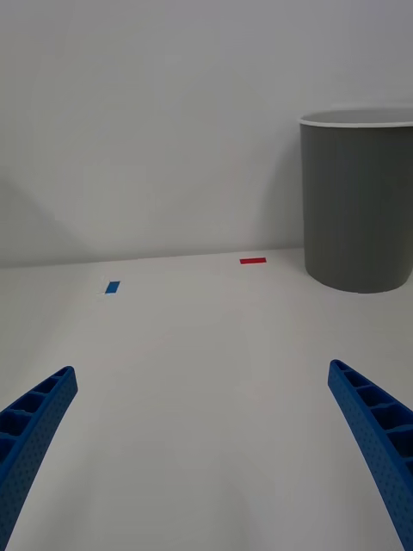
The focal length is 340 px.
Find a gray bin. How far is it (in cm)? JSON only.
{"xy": [357, 184], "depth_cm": 41.1}
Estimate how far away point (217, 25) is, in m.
0.479
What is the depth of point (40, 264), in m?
0.676
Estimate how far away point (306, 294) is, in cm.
50.1
